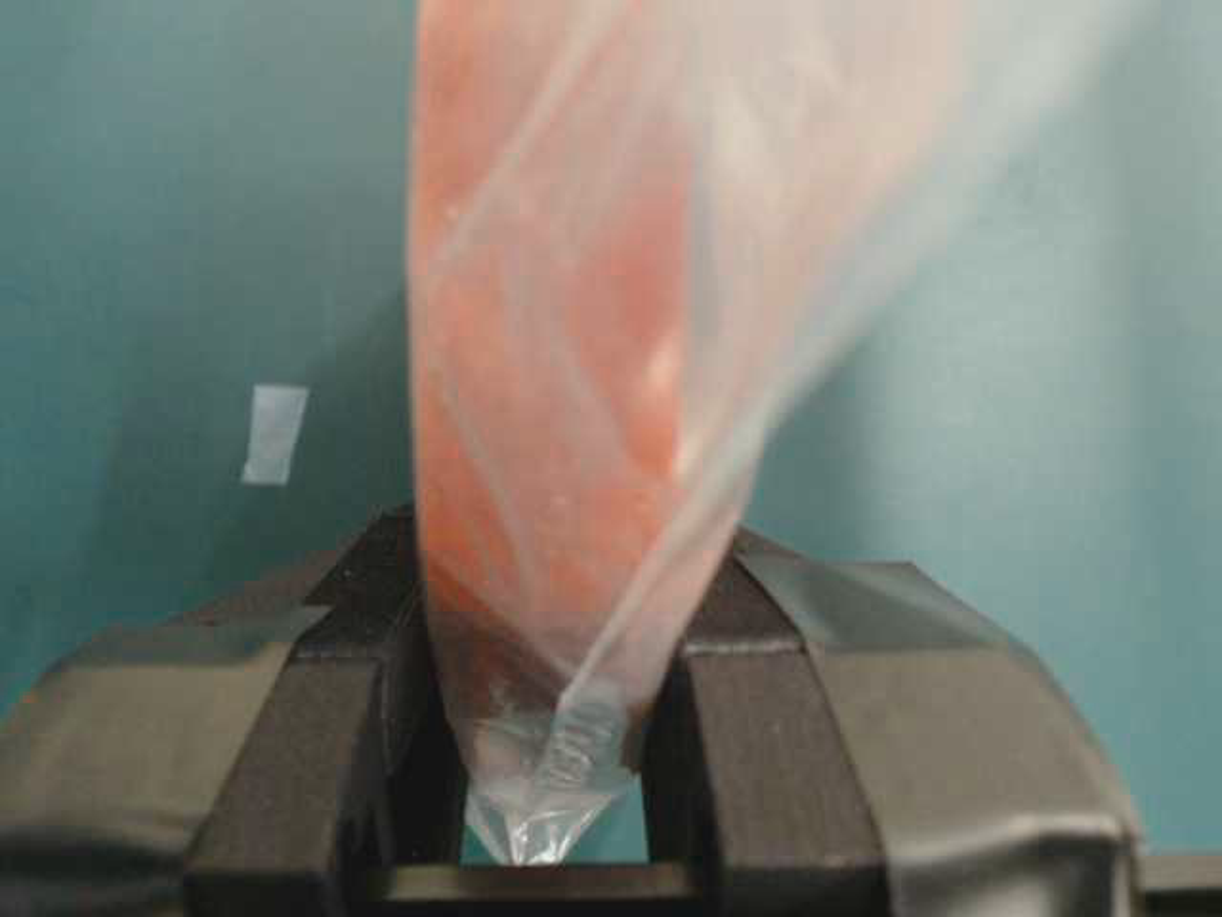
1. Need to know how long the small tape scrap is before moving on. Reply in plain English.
Roughly 0.5 inches.
